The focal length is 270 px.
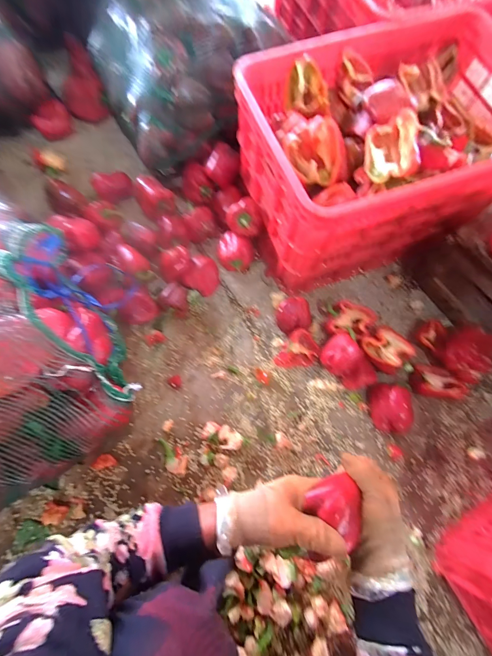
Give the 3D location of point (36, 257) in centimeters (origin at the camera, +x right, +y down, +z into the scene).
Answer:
(-33.1, -10.9, 43.8)

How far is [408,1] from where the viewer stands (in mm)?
624

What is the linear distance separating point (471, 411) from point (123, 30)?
114.0 cm

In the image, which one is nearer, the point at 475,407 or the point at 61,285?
the point at 61,285

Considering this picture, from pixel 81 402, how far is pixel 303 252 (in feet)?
1.45

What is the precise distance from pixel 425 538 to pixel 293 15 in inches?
51.69

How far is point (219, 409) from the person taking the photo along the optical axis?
1.942 feet

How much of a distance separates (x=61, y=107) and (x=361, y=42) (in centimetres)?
75.8

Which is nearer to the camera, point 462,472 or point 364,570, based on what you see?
point 364,570

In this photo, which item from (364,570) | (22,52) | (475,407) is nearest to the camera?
(364,570)

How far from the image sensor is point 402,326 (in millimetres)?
659

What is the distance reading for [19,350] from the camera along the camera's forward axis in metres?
0.36

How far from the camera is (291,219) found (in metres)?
0.49

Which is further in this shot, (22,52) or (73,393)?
(22,52)

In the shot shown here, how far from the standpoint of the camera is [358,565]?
1.024ft

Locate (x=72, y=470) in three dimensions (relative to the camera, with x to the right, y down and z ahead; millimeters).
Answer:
(-349, 289, 539)

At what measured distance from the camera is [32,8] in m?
0.81

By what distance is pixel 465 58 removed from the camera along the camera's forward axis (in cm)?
58.8

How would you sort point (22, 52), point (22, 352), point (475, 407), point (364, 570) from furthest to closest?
point (22, 52)
point (475, 407)
point (22, 352)
point (364, 570)

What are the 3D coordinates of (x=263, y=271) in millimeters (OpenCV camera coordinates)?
(45, -142, 704)

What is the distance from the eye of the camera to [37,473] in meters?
0.37

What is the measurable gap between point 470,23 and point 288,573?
1.09 m

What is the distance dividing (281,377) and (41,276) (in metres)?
0.48
